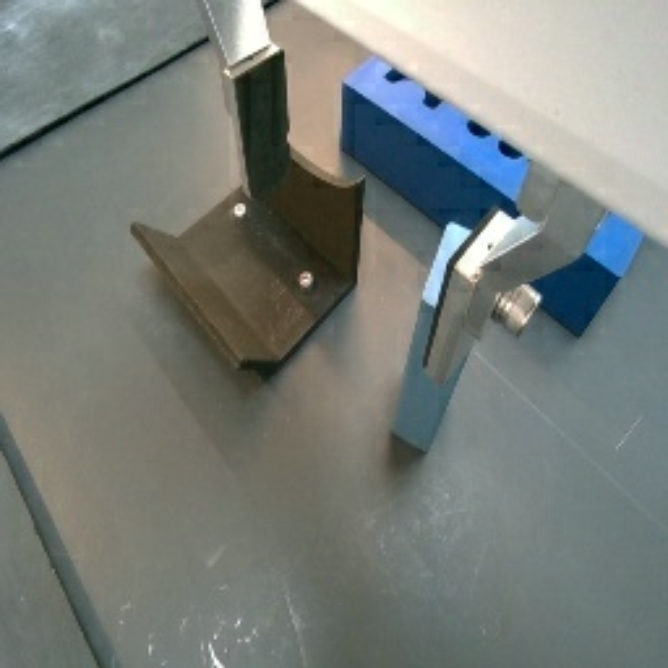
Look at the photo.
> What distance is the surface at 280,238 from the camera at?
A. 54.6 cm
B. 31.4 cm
B.
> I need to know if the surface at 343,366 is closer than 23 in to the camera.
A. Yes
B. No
A.
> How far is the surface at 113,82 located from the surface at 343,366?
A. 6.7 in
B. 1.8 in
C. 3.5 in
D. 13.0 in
D.
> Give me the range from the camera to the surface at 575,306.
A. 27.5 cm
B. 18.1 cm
A.
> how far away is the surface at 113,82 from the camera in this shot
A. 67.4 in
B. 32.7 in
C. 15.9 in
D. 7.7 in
C.
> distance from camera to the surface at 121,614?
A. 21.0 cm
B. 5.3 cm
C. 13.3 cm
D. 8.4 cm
A.
